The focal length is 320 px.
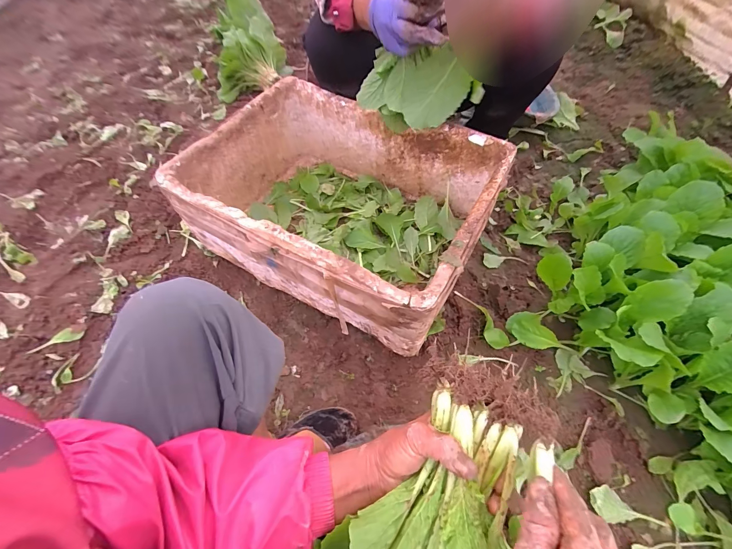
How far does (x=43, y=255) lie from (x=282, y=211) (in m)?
0.588

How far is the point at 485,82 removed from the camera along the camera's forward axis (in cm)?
69.3

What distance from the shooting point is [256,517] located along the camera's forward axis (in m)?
0.263

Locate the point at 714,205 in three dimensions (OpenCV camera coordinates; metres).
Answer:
(0.750, -0.148, 0.682)

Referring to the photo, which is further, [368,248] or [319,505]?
[368,248]

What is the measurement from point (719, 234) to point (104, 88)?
5.976ft

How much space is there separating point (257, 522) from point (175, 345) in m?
0.162

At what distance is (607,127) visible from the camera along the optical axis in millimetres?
1106

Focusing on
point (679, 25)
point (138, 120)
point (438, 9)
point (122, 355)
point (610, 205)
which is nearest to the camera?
point (122, 355)

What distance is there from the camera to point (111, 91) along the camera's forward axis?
1116 mm

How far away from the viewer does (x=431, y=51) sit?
1.769 ft

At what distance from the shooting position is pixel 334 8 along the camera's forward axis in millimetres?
565

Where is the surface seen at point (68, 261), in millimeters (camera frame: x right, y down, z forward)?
(-712, -32, 758)

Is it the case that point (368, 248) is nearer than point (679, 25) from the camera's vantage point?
Yes

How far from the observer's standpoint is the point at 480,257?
2.695 feet

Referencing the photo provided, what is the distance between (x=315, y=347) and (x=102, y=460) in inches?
18.72

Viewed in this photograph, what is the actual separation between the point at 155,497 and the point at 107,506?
3.3 cm

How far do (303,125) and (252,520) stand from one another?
85.8 cm

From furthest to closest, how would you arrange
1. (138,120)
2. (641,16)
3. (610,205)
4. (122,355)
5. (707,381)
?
(641,16), (138,120), (610,205), (707,381), (122,355)

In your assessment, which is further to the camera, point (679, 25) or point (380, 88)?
point (679, 25)

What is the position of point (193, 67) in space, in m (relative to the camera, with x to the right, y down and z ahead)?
(-0.642, -0.771, 1.179)

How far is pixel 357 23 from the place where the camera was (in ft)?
2.017

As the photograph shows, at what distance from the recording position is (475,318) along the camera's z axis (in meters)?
0.723
